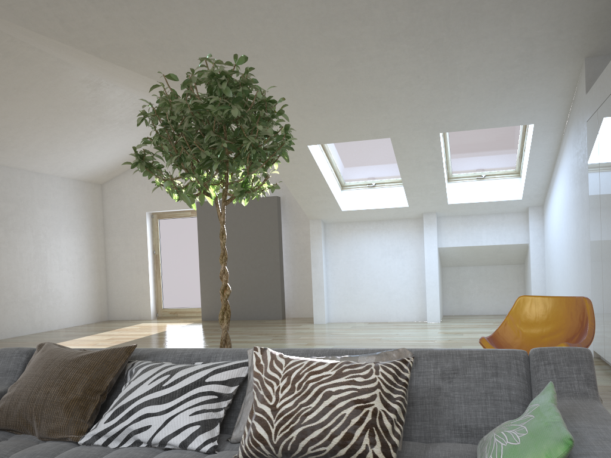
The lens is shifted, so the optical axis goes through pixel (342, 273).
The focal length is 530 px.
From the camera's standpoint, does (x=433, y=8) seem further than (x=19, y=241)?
No

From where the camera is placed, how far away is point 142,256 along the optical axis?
10.6 meters

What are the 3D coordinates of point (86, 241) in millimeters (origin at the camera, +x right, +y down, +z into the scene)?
(-4961, -616, 10288)

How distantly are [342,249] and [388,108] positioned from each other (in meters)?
3.26

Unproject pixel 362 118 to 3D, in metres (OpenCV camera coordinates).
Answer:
(0.23, -1.76, 6.06)

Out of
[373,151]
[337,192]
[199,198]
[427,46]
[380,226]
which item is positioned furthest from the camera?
[380,226]

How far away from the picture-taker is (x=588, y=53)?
4.95 m

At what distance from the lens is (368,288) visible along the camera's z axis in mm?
8665

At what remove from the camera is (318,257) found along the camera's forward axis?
342 inches

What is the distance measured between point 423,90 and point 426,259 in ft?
10.6

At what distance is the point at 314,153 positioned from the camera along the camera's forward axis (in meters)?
6.91

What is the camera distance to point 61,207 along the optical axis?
9691 millimetres

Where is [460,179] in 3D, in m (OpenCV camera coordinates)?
(1.77, -1.39, 7.87)

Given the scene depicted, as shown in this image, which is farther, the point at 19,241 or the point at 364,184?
the point at 19,241

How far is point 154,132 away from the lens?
9.53 meters

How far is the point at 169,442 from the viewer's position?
5.82ft

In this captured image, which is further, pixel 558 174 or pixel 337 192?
pixel 337 192

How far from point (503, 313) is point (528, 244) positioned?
58.1 inches

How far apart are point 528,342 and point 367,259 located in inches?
199

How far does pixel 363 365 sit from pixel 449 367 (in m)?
0.38

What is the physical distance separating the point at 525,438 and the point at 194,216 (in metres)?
9.89

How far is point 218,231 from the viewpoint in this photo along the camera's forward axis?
9.85 meters

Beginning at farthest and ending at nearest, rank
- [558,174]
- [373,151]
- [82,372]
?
1. [373,151]
2. [558,174]
3. [82,372]
